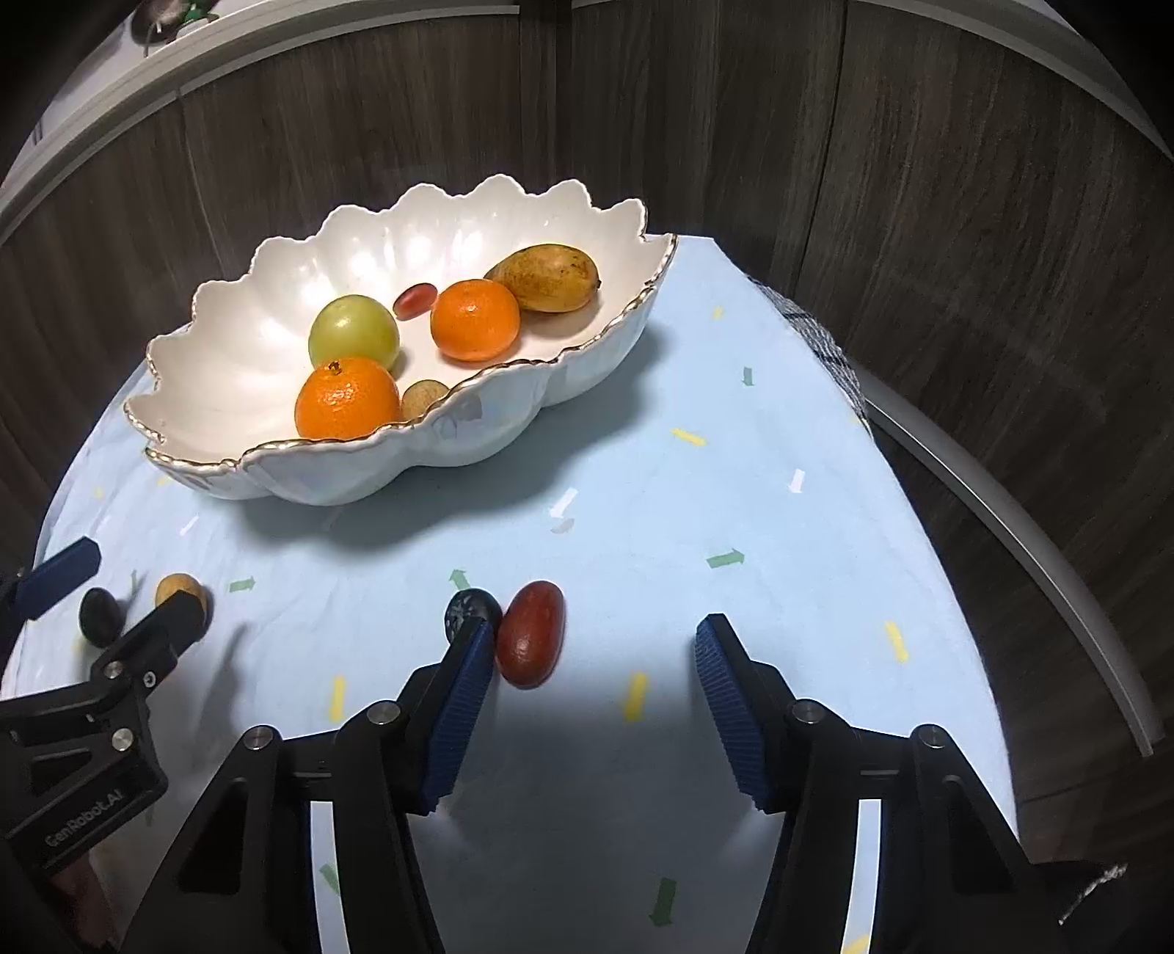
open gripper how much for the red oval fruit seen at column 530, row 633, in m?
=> Just about 0.020 metres.
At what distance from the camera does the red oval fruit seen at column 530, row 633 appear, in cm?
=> Estimated at 12.6 centimetres.
